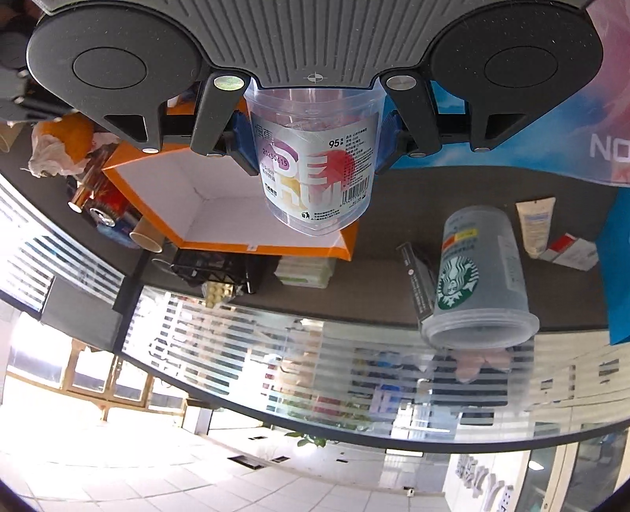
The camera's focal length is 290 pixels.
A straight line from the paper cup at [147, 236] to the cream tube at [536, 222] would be 25.7 inches long.
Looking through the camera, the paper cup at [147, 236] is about 19.4 inches away.
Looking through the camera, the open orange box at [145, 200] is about 14.7 inches away.
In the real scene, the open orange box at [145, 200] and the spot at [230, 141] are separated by 13.8 inches, point to point.
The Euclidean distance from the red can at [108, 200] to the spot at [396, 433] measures 24.0 inches.
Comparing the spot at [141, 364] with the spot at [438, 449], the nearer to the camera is the spot at [438, 449].
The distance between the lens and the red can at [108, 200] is 15.5 inches.
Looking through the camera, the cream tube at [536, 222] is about 13.0 inches away.
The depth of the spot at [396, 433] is 15.5 inches.
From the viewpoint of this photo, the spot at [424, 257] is 19.8 inches away.
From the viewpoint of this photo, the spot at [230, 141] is 3.8 inches away.
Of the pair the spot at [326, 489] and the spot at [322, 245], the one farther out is the spot at [326, 489].
